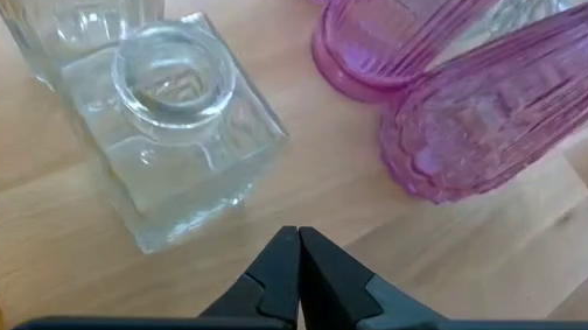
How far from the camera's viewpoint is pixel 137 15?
141 millimetres

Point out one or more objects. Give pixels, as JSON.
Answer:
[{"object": "square clear vase", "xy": [172, 140]}]

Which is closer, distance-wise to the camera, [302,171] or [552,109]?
[552,109]

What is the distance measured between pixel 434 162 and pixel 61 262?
16.9cm

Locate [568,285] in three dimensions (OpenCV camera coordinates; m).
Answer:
(0.195, 0.086, 0.278)

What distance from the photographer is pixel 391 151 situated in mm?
201

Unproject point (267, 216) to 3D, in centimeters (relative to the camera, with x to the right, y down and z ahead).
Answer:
(-1.3, 2.4, 17.8)

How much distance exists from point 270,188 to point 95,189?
0.08 m

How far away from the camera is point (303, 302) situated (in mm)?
89

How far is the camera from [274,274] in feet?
0.24

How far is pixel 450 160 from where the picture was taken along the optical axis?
0.590 ft

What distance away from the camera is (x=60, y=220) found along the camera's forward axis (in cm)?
14.8

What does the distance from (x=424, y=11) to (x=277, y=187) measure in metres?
0.10

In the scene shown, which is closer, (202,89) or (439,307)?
(202,89)

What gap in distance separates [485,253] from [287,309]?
0.25 metres

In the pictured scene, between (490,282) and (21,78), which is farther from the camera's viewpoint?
(490,282)

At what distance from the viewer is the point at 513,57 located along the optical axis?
0.511ft

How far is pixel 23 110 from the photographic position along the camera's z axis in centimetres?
15.8
